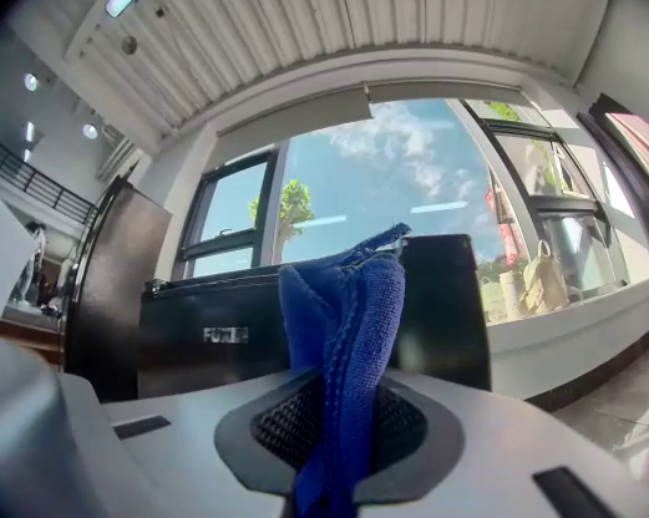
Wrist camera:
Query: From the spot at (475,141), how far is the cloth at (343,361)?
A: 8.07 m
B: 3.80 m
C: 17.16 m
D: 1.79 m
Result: D: 1.79 m
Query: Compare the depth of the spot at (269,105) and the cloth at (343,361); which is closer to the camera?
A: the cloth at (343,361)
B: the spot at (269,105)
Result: A: the cloth at (343,361)
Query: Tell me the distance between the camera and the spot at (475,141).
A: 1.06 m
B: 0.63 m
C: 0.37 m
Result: A: 1.06 m
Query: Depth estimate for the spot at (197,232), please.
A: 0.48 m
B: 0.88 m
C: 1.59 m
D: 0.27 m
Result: C: 1.59 m
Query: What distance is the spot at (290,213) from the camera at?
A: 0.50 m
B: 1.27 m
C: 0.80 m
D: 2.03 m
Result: B: 1.27 m
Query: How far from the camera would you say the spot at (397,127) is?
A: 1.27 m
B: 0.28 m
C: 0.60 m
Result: A: 1.27 m
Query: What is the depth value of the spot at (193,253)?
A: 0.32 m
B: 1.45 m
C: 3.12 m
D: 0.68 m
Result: B: 1.45 m
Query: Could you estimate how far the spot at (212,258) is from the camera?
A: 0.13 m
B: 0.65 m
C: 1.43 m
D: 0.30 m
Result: C: 1.43 m
